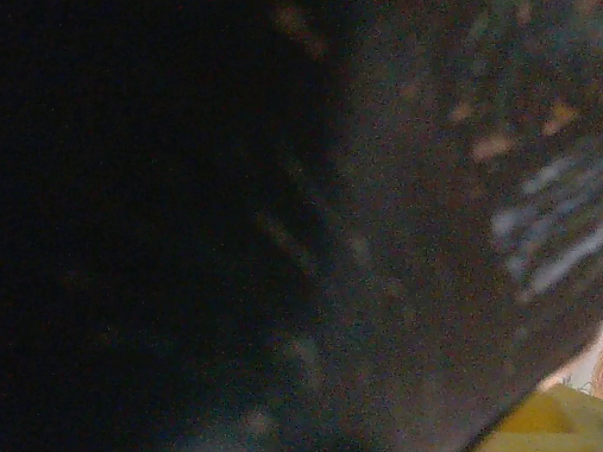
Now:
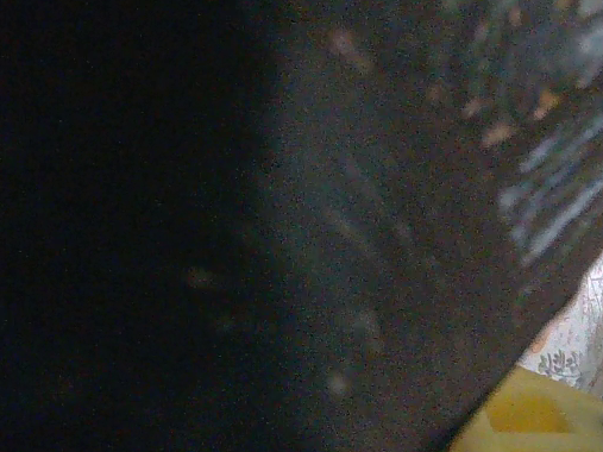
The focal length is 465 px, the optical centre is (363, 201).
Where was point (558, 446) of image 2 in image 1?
on the gripper
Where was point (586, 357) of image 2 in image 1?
out of view
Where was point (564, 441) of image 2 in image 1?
on the gripper
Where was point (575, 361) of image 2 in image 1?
out of view
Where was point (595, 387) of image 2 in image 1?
out of view
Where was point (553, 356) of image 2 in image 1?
out of view
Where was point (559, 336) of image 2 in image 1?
out of view
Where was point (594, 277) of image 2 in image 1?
out of view
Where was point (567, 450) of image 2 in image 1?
on the gripper
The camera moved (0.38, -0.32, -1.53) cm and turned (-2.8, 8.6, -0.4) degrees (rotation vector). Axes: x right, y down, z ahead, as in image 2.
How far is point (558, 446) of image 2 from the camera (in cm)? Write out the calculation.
In image 1: it moves with the camera, so can't triangulate
Depth ~ 5.9 cm
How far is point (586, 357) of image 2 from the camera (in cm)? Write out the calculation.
In image 1: out of view, so can't triangulate
Depth ~ 36.1 cm
